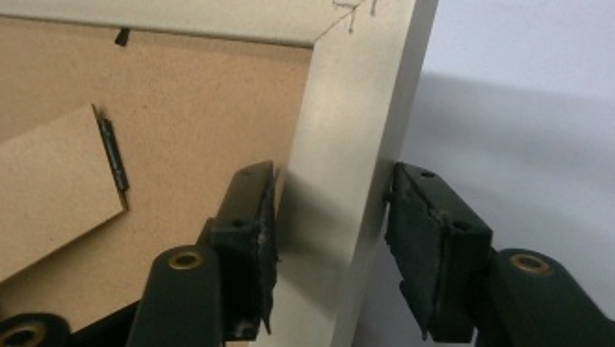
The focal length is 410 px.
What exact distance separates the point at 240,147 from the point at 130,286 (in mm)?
73

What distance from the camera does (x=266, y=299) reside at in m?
0.08

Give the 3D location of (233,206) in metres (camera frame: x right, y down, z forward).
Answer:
(-0.014, 0.006, 0.076)

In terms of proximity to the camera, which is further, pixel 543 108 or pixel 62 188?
pixel 543 108

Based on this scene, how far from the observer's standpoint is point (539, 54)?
18.1 centimetres

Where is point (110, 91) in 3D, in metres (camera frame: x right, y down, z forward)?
(-0.074, -0.031, 0.148)

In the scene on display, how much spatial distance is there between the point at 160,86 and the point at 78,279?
90 millimetres

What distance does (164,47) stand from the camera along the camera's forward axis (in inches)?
5.09

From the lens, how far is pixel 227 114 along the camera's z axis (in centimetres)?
11.2

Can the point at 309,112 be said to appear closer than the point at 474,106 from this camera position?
Yes

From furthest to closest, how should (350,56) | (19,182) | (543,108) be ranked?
(543,108) > (19,182) > (350,56)

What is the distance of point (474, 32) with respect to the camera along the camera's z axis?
0.650 ft

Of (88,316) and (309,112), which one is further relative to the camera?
(88,316)

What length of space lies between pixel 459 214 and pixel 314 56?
0.05m

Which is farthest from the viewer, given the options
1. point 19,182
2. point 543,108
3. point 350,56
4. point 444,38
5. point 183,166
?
point 444,38

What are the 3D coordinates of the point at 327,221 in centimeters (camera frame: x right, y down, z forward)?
(0.4, 1.1, 9.1)

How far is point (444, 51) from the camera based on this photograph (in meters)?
0.20

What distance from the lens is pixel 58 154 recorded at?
0.469 ft

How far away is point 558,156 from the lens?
159 millimetres

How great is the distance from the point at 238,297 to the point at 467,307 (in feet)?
0.14

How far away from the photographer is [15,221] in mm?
143

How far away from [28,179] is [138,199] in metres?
0.04

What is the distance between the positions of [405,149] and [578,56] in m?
0.08
